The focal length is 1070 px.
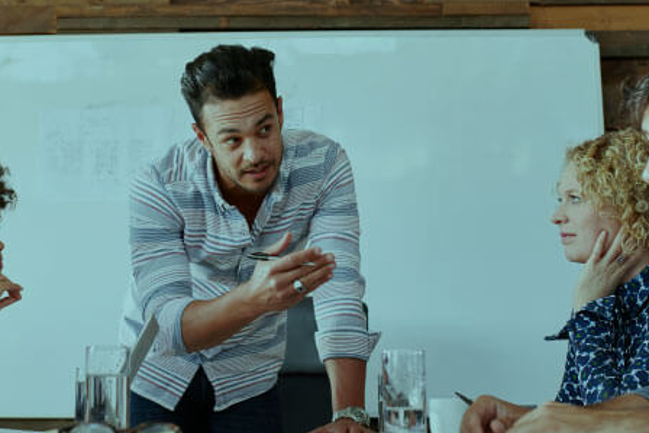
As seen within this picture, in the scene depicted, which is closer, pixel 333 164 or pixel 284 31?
pixel 333 164

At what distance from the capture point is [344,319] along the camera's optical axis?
7.70 ft

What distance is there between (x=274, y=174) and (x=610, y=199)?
73 centimetres

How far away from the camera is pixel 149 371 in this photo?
2.39 metres

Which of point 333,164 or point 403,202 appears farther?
point 403,202

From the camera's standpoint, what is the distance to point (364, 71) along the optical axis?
365cm

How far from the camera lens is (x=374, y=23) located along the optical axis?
3767mm

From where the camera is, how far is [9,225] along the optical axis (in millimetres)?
3570

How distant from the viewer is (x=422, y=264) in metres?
3.56

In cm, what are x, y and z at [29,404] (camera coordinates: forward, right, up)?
(347, -96, -61)

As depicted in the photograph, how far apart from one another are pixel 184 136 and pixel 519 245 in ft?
3.81

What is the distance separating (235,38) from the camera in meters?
3.71

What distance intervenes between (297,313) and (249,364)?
31 cm

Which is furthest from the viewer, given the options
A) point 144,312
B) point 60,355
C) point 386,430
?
point 60,355

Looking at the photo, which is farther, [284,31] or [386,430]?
[284,31]

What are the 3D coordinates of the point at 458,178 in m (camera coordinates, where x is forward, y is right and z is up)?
(3.59, 0.44, 0.13)

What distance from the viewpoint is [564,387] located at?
2217 mm

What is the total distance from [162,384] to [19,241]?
1384mm

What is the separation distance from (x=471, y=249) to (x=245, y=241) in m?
1.30

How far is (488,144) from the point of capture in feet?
11.8

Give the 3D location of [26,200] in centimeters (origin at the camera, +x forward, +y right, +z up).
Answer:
(357, -101, 5)

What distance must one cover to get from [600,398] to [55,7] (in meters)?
2.52

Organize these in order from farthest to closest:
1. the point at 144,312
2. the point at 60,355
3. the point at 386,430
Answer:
the point at 60,355 → the point at 144,312 → the point at 386,430
